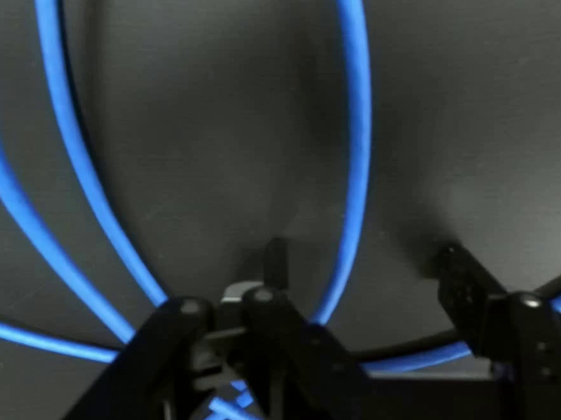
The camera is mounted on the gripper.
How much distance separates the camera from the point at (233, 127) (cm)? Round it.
15 centimeters

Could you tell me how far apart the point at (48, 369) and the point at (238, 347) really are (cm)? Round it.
14 centimeters

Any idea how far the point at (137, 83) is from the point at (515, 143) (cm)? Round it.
12 centimeters

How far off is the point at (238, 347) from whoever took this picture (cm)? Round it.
12 centimeters

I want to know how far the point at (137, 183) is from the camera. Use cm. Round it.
16 centimeters

